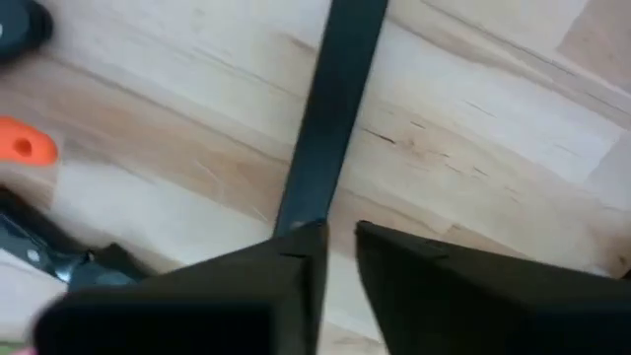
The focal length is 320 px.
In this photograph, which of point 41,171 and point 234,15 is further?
point 41,171

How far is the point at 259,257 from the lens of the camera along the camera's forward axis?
0.063 metres

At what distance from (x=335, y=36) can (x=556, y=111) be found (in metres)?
0.105

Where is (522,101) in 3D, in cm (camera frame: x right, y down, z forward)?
(9.3, -3.5, 14.2)

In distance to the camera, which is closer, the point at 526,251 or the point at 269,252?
the point at 269,252

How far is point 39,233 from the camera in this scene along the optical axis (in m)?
0.161

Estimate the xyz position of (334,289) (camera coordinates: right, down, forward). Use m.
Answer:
(0.011, 0.062, 0.179)

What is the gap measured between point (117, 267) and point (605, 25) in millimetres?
252

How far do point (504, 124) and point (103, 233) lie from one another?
0.211 metres

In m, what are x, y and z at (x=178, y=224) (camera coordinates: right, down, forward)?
(-0.073, 0.024, 0.169)

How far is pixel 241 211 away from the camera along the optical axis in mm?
165

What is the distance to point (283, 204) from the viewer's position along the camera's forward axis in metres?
0.158

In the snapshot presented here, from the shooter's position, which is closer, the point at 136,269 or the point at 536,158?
the point at 536,158

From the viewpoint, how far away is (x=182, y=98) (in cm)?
14.7

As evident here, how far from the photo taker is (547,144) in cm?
14.8

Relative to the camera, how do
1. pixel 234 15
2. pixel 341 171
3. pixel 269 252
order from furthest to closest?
pixel 341 171
pixel 234 15
pixel 269 252

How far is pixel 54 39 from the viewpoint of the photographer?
0.140 metres

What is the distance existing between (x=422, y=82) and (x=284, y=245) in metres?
0.104

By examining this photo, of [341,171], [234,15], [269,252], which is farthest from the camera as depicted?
[341,171]

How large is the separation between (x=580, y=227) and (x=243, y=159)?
174mm

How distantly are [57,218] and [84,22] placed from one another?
0.102m

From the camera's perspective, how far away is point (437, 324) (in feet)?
0.198

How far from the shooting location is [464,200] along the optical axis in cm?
15.9
